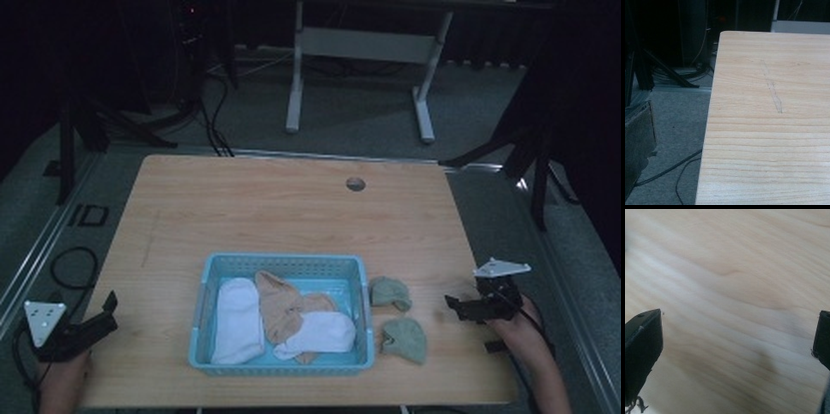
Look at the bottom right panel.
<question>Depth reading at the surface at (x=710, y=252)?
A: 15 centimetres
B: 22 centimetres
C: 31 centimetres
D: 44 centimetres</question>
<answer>A</answer>
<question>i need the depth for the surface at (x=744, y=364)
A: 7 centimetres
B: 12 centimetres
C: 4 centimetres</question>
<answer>B</answer>
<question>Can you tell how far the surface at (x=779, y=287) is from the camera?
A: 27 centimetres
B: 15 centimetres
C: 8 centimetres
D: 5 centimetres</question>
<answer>B</answer>
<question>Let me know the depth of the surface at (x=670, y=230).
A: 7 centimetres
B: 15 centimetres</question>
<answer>B</answer>
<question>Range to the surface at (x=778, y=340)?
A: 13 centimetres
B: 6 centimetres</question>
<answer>A</answer>
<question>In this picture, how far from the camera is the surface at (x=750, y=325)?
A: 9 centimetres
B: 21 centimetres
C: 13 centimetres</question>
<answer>C</answer>
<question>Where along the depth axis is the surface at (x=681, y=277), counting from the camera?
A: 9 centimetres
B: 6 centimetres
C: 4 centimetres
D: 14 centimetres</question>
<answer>D</answer>
